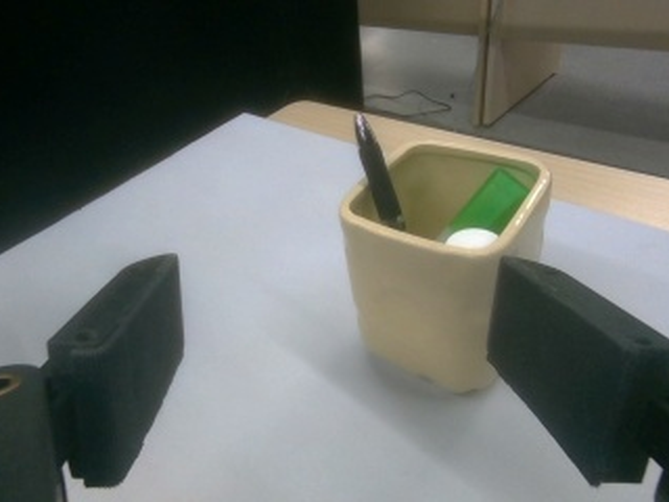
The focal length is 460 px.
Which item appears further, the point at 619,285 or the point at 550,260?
the point at 550,260

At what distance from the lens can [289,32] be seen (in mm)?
1189

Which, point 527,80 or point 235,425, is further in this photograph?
point 527,80

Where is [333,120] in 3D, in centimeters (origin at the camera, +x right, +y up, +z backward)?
(-0.3, 17.0, -59.4)

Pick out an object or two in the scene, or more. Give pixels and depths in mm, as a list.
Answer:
- black pen (379, 176): 233 mm
- green marker (486, 201): 234 mm
- cream square cup (442, 272): 199 mm

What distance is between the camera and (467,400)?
26.1 centimetres

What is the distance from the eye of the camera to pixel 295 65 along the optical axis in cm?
124.4

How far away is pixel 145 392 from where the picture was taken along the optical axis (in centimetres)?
7.4

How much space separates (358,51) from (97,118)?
0.860 metres

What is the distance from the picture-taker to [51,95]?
0.735 m

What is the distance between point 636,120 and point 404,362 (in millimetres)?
1805

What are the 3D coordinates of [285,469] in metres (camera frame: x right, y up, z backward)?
(-0.027, -0.118, -0.242)

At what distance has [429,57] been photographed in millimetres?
2378

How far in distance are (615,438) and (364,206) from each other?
0.575 feet

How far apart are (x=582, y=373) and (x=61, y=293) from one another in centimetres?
40.7

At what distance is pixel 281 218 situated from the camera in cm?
41.3

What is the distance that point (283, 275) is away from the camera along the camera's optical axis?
35.7cm

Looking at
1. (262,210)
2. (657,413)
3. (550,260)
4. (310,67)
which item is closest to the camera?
(657,413)
